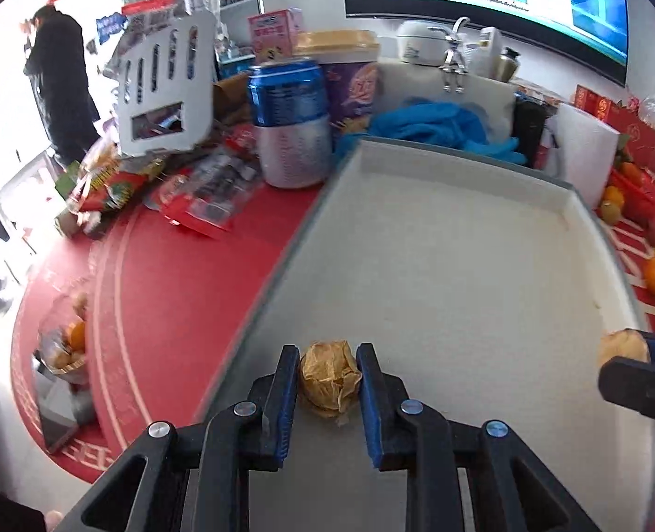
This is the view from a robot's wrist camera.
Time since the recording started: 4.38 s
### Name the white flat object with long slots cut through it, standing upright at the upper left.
A slotted spatula head

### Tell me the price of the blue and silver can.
Can't tell from the photo

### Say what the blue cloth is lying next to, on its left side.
A tub with a tan lid

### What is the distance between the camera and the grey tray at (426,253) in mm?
174

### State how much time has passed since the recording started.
4.38 s

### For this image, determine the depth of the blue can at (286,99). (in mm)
184

